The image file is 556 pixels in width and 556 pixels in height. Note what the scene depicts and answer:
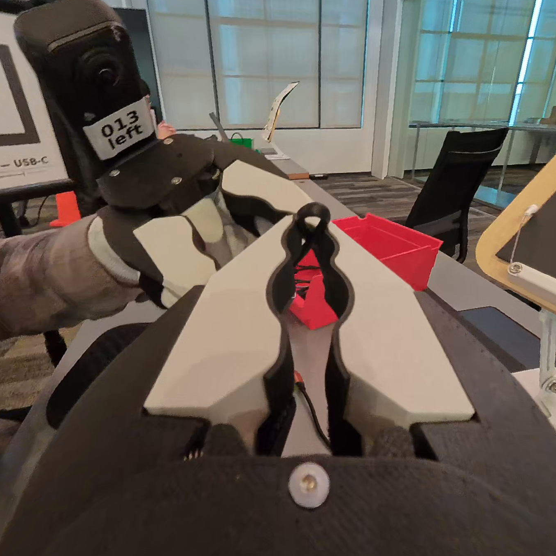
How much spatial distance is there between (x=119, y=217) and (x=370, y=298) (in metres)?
0.164

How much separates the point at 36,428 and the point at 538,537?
0.485m

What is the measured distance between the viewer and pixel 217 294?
9.4 centimetres

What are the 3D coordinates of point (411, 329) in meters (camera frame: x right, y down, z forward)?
(0.034, 0.012, 0.080)

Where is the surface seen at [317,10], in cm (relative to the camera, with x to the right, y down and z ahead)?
(57.1, -373.3, 431.4)

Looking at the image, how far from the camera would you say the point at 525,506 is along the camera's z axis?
0.050 metres

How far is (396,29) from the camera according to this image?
13.732 ft

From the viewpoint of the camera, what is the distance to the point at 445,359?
0.238 ft

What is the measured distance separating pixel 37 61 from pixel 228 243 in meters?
0.130

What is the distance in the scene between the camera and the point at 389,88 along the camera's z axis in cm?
453.8

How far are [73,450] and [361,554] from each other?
0.163 ft

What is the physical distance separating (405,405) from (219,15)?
5483mm

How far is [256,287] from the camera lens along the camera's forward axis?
0.096m

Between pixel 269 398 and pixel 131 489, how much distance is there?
28 mm

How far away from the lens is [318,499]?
2.10 inches

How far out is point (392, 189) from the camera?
14.728ft

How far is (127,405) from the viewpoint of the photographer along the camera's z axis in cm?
6.9

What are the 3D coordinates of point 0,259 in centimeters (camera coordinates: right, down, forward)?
(-27.6, -2.2, 36.4)
